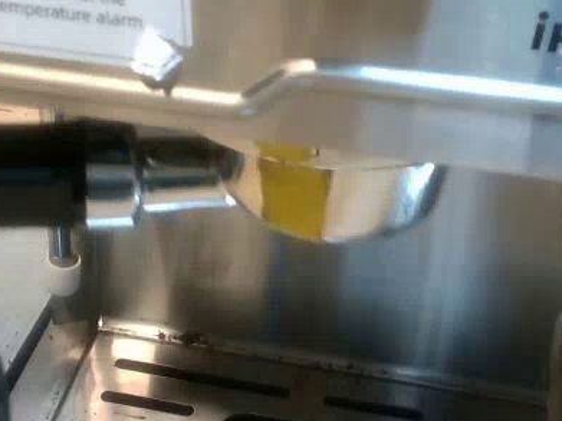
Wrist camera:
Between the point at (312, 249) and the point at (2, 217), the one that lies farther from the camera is the point at (312, 249).
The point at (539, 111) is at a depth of 143 mm.
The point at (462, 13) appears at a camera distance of 136 mm.
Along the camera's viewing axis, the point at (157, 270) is 328 mm out.
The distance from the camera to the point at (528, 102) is 142 mm.
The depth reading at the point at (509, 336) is 317 mm.
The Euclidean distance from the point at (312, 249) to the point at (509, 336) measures 78 mm.
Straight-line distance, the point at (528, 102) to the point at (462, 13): 19 mm.
